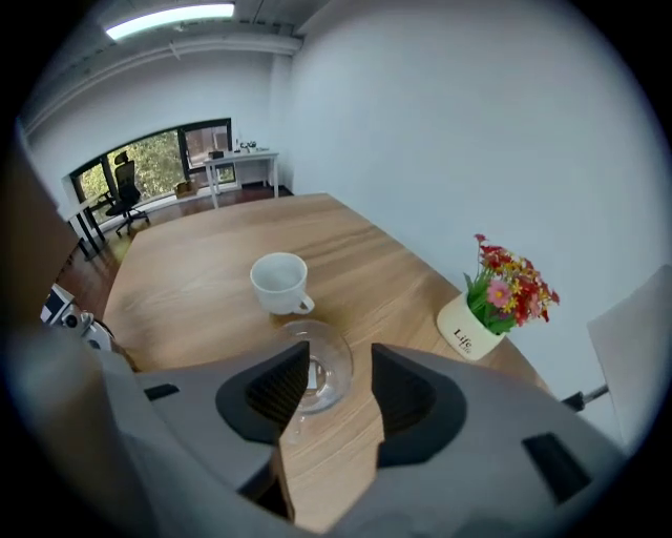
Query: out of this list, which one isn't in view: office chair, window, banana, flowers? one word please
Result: banana
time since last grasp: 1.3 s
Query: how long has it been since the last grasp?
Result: it's been 1.3 s since the last grasp.
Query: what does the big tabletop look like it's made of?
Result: it looks like light brown wood or a wood-look laminate.
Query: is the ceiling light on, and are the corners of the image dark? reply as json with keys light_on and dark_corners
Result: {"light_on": true, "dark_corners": true}
Query: What depth does the camera see pixel column 207, row 212 at? I need it in inches.
Result: 17.3
